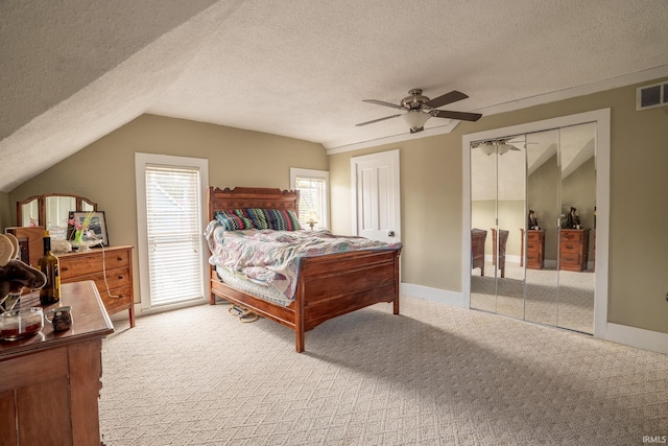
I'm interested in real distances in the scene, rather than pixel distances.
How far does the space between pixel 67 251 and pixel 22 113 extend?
238 cm

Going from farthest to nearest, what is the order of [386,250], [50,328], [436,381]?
1. [386,250]
2. [436,381]
3. [50,328]

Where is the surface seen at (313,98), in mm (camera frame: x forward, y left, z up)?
(3607, 229, 1399)

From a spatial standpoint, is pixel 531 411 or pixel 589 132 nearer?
pixel 531 411

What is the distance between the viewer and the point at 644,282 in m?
3.05

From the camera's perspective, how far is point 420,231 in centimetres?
486

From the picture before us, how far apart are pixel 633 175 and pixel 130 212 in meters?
5.48

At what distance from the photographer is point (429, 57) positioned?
263cm

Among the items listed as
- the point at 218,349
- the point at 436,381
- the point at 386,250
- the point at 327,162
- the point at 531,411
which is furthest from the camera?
the point at 327,162

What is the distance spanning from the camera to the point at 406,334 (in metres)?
3.44

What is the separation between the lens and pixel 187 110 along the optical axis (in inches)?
156

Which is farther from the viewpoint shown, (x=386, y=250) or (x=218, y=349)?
(x=386, y=250)

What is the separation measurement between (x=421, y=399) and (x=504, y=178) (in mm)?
2849

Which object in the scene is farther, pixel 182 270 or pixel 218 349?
pixel 182 270

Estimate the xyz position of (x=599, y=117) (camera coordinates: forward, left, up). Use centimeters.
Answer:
(322, -267, 106)

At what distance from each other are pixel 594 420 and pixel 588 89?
3.03m

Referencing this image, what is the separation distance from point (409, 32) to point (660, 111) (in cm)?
255

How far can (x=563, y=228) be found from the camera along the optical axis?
139 inches

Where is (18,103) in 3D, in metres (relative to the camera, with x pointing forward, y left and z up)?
(1.29, 1.27, 0.48)

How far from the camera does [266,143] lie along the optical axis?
521cm

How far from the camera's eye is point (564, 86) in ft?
10.9

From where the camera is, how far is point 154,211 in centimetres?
417

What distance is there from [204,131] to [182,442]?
3808 millimetres
